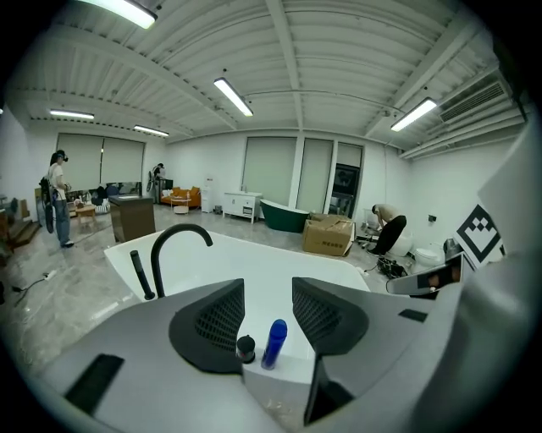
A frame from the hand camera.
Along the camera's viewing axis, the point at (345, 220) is 1.93 m out.
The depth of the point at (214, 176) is 4.02 m.
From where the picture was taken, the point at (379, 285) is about 1.24 m away.
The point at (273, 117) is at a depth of 2.82 m.
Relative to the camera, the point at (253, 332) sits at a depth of 0.65 m.
